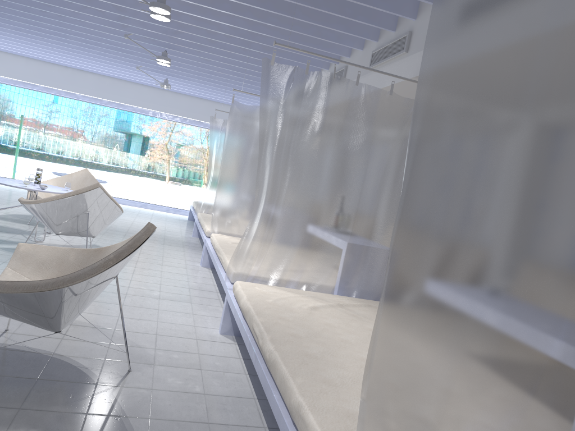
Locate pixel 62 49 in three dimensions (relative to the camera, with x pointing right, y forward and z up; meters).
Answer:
(-3.57, 7.91, 2.64)

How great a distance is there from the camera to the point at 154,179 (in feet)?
39.0

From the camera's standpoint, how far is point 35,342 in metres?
2.61

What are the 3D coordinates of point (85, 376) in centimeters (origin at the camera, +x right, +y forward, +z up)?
(-95, 235, -76)

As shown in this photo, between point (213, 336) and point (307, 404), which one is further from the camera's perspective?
point (213, 336)

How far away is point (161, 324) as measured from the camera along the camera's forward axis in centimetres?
330

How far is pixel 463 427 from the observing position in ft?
4.30

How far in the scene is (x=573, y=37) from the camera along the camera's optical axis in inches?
50.2

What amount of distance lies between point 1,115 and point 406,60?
10.3 metres

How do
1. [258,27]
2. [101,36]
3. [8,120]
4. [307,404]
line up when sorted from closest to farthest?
[307,404], [258,27], [101,36], [8,120]

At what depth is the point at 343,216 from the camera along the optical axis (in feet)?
11.5

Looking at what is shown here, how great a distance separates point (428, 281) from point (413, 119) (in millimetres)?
404

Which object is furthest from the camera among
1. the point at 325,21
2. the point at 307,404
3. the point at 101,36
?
the point at 101,36

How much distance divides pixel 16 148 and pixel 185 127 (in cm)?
375

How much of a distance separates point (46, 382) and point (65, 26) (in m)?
5.45

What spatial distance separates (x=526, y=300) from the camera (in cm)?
129

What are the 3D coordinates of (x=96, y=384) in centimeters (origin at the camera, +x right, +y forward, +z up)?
(-88, 229, -78)

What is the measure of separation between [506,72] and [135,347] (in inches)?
94.4

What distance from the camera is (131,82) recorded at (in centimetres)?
986

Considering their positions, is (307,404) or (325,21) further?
(325,21)

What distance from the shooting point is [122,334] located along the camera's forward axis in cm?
298

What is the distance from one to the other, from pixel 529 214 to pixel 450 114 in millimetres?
348
